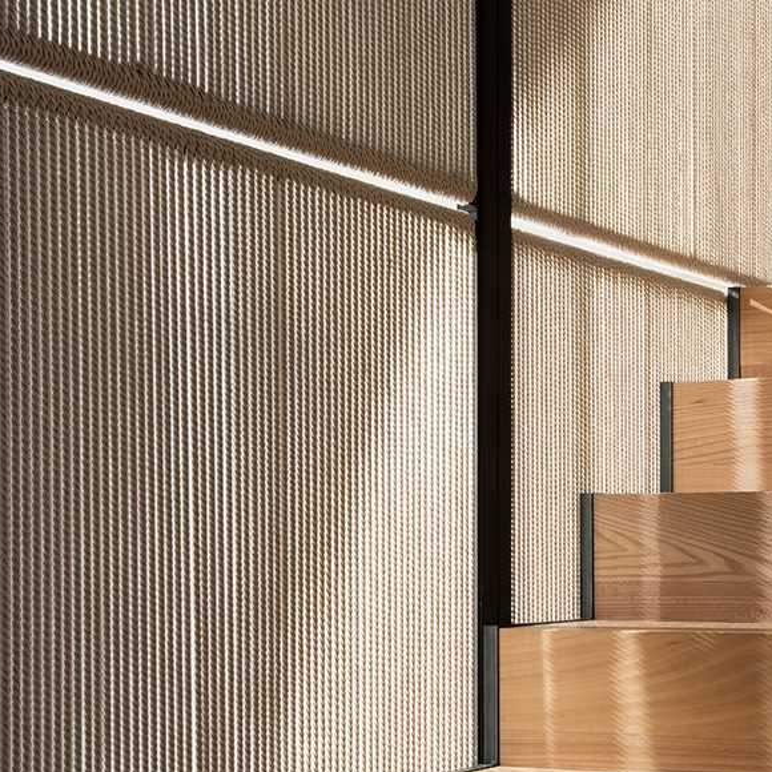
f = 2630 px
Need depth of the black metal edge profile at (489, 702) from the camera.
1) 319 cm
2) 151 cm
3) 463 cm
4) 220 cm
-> 1)
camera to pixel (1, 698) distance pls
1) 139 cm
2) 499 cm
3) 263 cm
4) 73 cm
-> 3)
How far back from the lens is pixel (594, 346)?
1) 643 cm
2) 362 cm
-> 2)
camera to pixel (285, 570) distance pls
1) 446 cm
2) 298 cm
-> 2)
